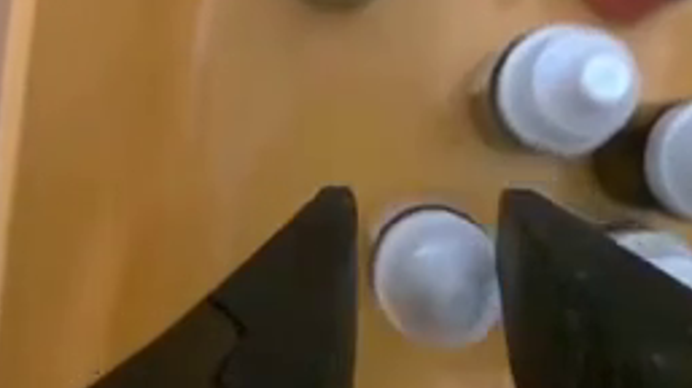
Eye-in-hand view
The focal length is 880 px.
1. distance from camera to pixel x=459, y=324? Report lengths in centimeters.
11.3 cm
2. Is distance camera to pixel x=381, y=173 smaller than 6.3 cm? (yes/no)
No
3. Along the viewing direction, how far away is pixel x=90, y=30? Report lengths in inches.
4.4 in
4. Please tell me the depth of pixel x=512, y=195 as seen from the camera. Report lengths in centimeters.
11.2 cm
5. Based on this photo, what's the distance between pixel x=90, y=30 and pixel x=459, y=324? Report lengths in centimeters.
6.0 cm
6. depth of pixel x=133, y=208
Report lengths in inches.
5.5 in
